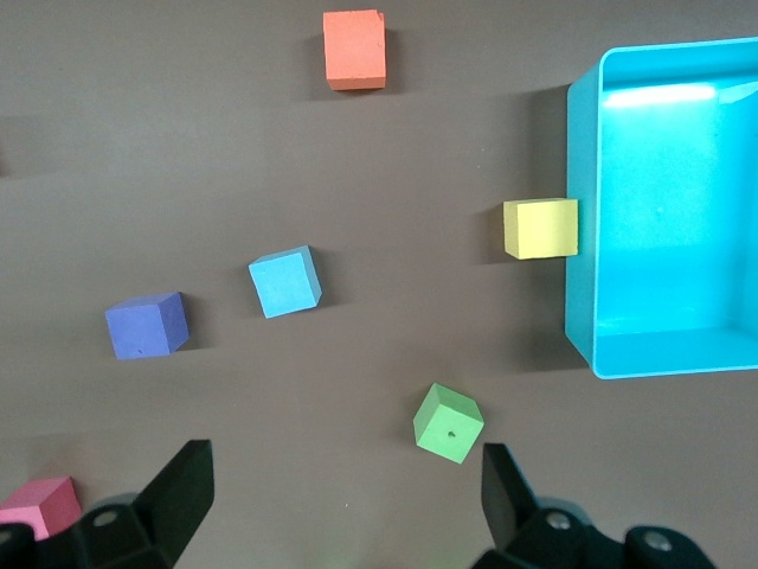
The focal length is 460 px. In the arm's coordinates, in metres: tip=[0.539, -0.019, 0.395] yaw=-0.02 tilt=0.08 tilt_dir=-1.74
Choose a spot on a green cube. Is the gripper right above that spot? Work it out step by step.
Green cube: at (448, 423)
Spot straight below the gripper: (373, 272)
Error right in the picture ≈ 0.085 m
Error up in the picture ≈ -0.171 m
Picture right, in the arm's axes = (cos(yaw), sin(yaw)) = (cos(-0.02), sin(-0.02)) = (1.000, -0.020)
Picture up, in the arm's axes = (-sin(yaw), cos(yaw)) = (0.020, 1.000)
Move = error right · picture right + error up · picture up = 0.085 · (1.000, -0.020) + (-0.171) · (0.020, 1.000) = (0.082, -0.173) m
Goal = tip + move = (0.539, -0.019) + (0.082, -0.173) = (0.621, -0.192) m
Length of the move = √(0.082² + (-0.173)²) = 0.191 m
Lined up (within 0.02 m)? 0.191 ≥ 0.02, so no
